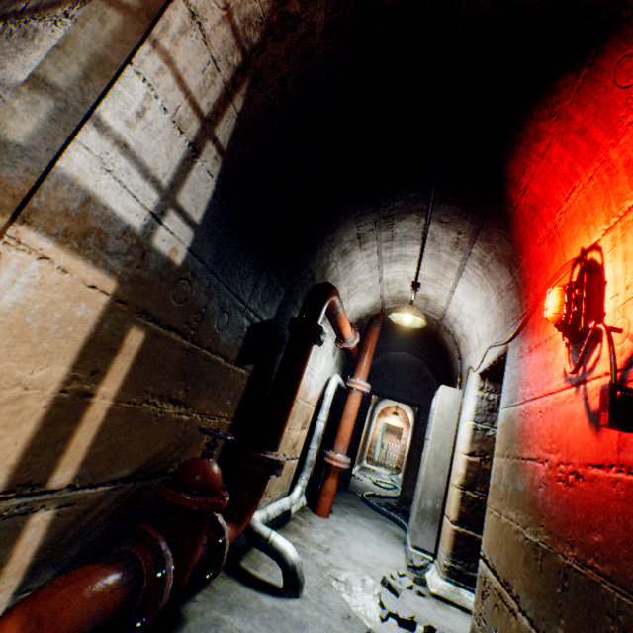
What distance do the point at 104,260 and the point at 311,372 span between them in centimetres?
268

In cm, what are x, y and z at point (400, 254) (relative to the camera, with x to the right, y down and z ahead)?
(93, -69, 351)

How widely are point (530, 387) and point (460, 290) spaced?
1802 mm

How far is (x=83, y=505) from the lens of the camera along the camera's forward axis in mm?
1162

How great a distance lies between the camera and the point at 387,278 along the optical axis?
3986mm

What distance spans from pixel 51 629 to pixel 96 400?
0.66 m

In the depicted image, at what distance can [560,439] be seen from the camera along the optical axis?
1431 millimetres

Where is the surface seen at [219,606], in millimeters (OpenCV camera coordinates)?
(-541, 1611, 1757)

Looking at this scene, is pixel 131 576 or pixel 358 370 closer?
pixel 131 576

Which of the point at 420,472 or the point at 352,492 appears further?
the point at 352,492

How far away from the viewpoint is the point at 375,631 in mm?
2016

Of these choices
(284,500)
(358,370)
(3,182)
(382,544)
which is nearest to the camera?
(3,182)

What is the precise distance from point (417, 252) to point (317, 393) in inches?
81.1

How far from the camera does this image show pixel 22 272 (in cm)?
84

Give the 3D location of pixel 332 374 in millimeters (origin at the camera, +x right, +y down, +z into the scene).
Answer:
(235, 834, 4562)

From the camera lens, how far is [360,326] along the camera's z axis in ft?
16.5

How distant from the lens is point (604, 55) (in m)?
1.29

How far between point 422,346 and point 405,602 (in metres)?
4.13

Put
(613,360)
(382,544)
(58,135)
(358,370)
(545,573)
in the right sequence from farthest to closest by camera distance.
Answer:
(358,370), (382,544), (545,573), (613,360), (58,135)

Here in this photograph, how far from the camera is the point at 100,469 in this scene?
47.1 inches

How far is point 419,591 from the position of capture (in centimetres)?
277

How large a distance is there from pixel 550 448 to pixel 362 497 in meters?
5.29

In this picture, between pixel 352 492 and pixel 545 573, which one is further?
pixel 352 492
